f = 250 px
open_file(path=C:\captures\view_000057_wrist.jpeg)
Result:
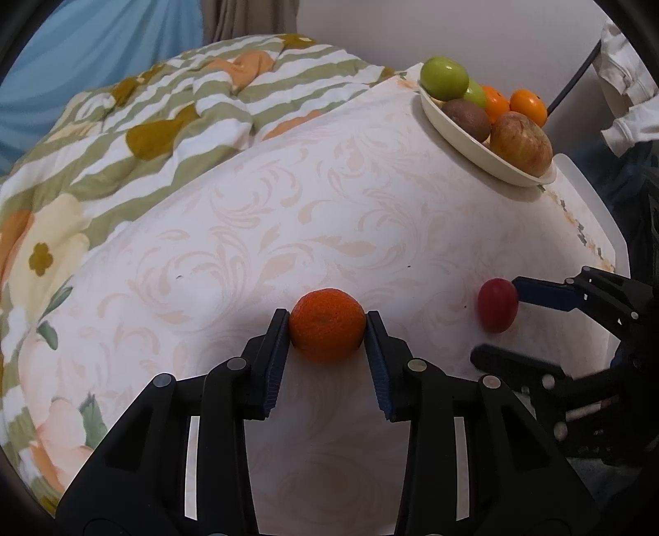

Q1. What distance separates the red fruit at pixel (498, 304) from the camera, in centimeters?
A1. I'd say 12.6 cm.

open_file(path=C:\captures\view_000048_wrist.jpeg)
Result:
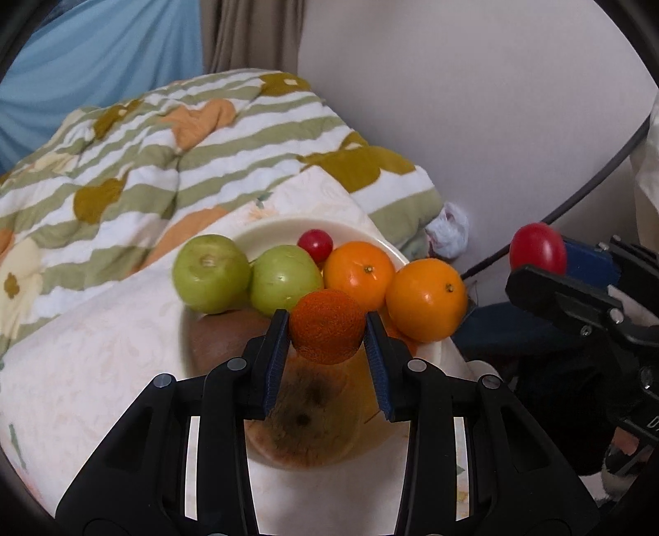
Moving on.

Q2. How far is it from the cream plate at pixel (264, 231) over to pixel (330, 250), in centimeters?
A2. Best guess: 5.8 cm.

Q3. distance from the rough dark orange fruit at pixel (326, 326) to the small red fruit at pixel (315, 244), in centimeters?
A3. I'd say 10.6 cm.

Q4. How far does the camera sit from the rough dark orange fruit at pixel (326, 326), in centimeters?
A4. I'd estimate 10.1 cm.

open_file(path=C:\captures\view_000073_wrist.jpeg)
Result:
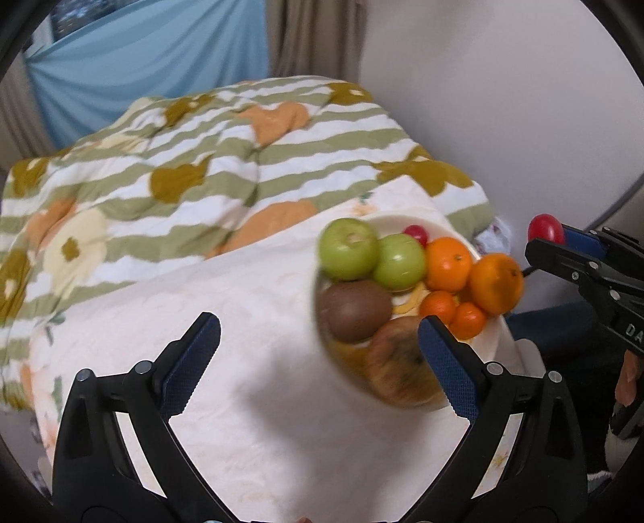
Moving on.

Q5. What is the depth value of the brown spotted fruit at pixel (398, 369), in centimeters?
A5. It's roughly 14.5 cm from the lens.

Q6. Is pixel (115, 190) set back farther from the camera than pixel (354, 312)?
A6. Yes.

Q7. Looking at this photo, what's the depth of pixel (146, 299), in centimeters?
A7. Approximately 22.0 cm.

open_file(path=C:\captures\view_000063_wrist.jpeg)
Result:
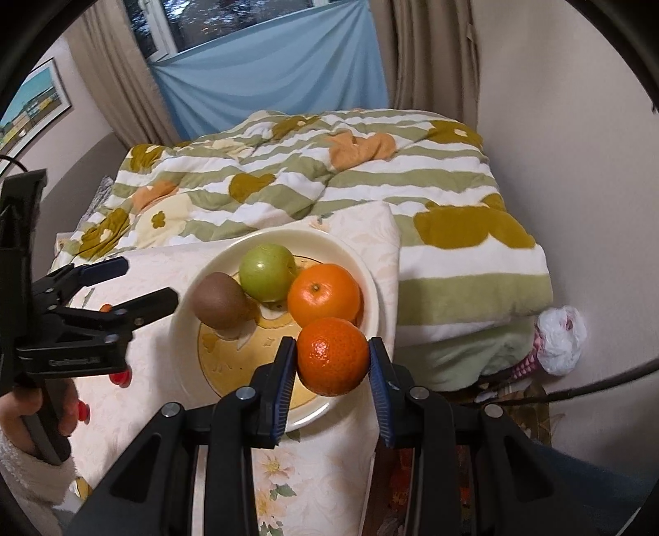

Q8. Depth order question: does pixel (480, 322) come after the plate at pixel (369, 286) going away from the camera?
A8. Yes.

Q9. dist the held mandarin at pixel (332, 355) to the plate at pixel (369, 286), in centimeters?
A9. Straight line: 10.3 cm.

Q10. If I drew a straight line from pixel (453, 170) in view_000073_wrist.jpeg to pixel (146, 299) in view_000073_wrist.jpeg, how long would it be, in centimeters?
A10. 60.0 cm or so.

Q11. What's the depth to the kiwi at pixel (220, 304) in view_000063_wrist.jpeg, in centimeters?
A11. The kiwi at pixel (220, 304) in view_000063_wrist.jpeg sits about 21.1 cm away.

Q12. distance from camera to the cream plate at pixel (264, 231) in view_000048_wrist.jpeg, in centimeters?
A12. The depth is 20.7 cm.

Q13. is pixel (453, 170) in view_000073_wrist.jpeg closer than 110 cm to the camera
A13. Yes.

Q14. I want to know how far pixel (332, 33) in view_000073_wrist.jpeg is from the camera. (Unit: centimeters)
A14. 88.6 cm.

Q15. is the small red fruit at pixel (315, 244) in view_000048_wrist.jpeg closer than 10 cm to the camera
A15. No.

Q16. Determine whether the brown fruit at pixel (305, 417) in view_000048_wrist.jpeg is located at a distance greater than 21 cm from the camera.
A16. No.

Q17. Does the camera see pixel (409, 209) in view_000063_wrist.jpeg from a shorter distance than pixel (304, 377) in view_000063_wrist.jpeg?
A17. No.

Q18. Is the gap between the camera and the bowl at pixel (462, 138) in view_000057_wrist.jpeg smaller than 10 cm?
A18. No.

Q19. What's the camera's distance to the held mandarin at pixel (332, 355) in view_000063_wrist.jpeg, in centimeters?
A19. About 10.3 cm.

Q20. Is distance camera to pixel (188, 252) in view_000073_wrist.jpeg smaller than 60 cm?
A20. Yes.

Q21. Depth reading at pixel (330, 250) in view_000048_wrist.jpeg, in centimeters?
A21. 20.6 cm or so.

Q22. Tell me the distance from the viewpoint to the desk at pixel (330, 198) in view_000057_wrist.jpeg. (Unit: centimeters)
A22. Its depth is about 17.0 cm.

